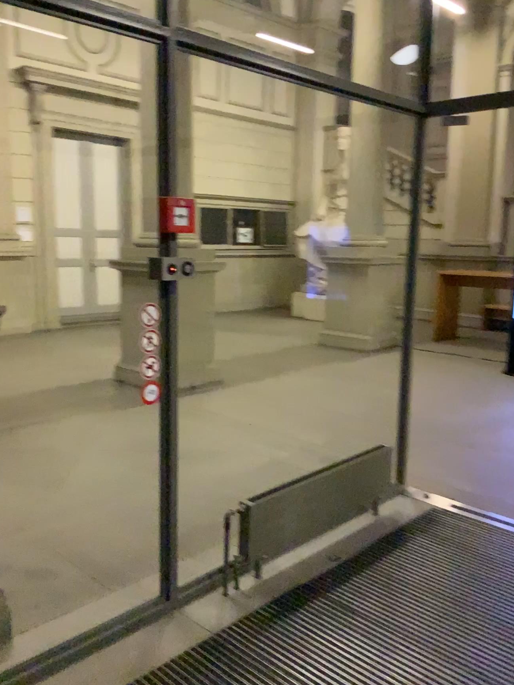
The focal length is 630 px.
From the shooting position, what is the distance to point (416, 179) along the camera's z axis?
12.2 feet

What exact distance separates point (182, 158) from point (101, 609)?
1.87 metres

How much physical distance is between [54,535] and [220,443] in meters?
1.71

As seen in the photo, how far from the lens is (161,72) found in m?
2.37

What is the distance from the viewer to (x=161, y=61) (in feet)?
7.70

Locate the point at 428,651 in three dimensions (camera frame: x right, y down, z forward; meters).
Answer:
(0.66, 1.20, 2.47)

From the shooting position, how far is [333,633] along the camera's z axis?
2568 mm

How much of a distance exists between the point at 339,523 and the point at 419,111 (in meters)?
2.37

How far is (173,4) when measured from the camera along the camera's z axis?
235 cm

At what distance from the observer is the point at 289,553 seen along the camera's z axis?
3.12 meters

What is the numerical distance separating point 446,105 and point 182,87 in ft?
6.09

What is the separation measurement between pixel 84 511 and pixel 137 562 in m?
0.68

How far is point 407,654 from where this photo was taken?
2449 mm

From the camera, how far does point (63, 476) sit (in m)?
4.11

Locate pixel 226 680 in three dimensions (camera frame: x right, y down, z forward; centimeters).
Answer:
(-11, 121, 226)

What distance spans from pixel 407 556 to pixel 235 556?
941 millimetres

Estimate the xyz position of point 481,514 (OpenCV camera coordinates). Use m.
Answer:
(1.31, 1.01, 3.72)

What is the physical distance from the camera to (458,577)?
302 centimetres
